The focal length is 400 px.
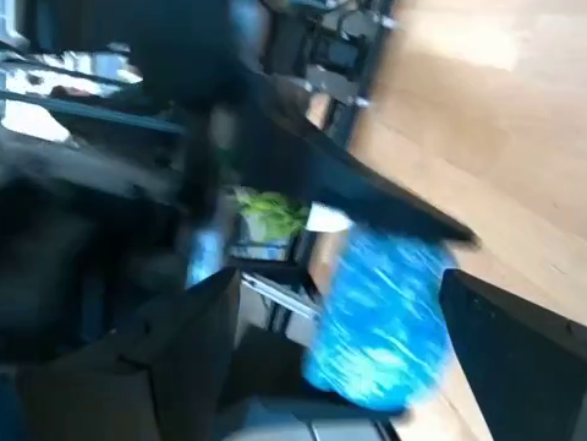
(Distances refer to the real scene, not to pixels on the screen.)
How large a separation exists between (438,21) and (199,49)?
0.42 metres

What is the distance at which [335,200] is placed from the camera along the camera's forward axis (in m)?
0.11

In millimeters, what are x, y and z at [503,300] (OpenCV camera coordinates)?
(45, 17, 84)

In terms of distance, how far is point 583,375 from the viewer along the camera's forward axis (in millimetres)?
59

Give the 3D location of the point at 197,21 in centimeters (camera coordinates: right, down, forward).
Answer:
(-2.3, -4.8, 9.6)

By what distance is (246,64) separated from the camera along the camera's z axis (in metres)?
0.10

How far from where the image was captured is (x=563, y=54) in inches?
11.41

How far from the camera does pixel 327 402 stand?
135 mm

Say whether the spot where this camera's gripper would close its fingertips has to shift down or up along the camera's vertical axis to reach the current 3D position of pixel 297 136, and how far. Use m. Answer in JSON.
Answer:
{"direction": "up", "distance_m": 0.040}

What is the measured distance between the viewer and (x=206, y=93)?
111 millimetres

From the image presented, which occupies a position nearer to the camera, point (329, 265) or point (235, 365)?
point (235, 365)

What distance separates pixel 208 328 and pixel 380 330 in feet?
0.18

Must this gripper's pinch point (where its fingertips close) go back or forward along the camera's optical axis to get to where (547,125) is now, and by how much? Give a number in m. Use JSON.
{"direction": "forward", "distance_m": 0.189}

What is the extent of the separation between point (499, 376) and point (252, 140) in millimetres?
81

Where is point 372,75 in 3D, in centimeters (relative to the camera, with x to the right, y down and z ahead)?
(10.9, -20.0, 54.1)

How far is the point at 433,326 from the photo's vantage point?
11.4 centimetres

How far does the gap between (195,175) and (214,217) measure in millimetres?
14

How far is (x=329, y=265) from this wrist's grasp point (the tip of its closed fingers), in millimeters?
514

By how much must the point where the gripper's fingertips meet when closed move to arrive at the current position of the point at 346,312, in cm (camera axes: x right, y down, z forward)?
(0.2, 1.1, 1.3)

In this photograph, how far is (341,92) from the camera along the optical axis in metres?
0.57

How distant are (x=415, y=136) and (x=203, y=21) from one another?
0.39 meters

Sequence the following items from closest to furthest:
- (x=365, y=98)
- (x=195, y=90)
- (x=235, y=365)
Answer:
(x=195, y=90)
(x=235, y=365)
(x=365, y=98)

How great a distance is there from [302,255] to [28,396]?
0.65 m

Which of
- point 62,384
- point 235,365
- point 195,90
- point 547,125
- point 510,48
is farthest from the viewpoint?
point 510,48

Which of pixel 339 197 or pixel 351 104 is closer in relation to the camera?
pixel 339 197

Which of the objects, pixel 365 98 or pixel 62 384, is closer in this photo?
pixel 62 384

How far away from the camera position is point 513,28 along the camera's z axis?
33.5 centimetres
